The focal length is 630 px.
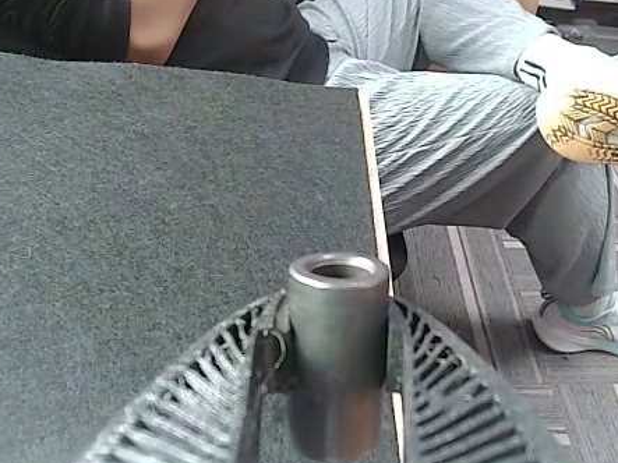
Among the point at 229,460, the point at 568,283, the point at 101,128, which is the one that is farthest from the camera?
the point at 568,283

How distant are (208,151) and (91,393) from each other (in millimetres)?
153

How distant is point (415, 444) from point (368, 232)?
0.743ft

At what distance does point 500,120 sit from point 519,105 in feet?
0.08

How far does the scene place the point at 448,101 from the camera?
60.5 cm

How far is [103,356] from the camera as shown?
25.4cm

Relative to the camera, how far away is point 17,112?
0.36 meters

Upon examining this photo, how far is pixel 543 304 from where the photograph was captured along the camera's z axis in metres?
1.00

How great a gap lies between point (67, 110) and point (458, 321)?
2.568ft

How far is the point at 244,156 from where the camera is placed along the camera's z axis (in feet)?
1.15

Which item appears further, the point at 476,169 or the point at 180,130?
the point at 476,169

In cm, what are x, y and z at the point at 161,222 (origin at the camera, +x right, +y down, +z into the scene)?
(-7.1, -0.5, 30.9)

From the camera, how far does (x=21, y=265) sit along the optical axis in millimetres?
283

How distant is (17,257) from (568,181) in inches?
22.70

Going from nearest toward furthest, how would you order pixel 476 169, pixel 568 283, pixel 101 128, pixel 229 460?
pixel 229 460 < pixel 101 128 < pixel 476 169 < pixel 568 283

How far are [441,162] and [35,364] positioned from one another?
44.3 centimetres

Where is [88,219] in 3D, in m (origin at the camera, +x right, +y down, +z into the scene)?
(-0.103, -0.006, 0.307)

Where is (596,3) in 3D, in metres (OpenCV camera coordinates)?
(0.966, -0.768, 2.056)

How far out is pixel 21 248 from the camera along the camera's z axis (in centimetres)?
29.0

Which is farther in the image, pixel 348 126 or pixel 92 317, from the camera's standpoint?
pixel 348 126

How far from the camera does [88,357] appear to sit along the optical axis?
0.25m

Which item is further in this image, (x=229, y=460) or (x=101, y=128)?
(x=101, y=128)

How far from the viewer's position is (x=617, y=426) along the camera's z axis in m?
0.89
